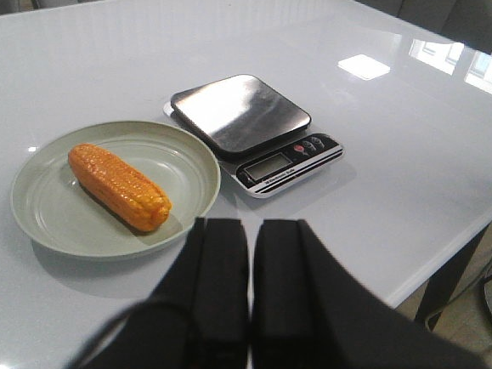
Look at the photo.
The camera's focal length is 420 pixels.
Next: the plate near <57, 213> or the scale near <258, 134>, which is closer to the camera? the plate
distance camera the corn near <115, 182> approx. 38.9 centimetres
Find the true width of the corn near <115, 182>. approx. 4.2 centimetres
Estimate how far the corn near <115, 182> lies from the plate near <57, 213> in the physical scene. approx. 6.7 centimetres
